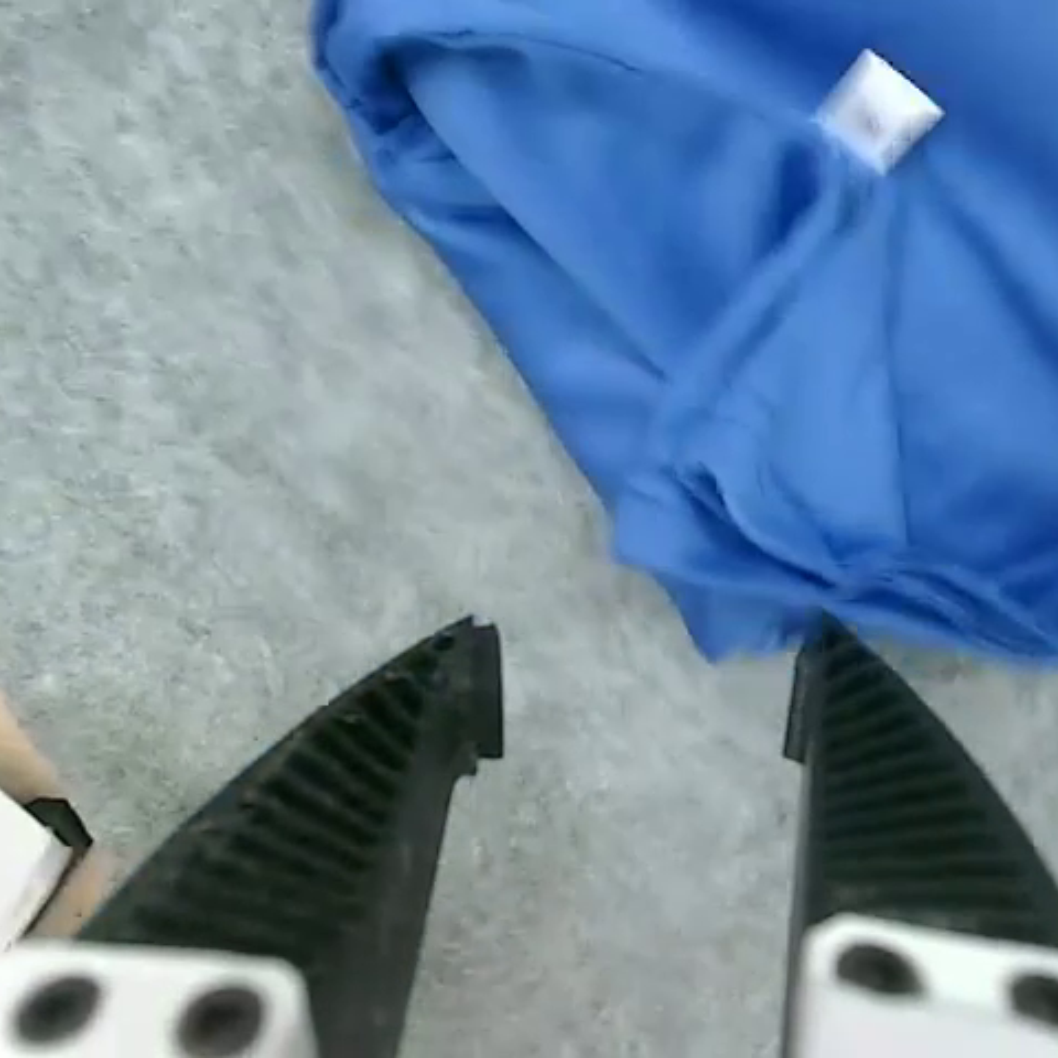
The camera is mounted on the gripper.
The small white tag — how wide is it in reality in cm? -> 1.9 centimetres
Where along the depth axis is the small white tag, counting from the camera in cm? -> 19.5 centimetres
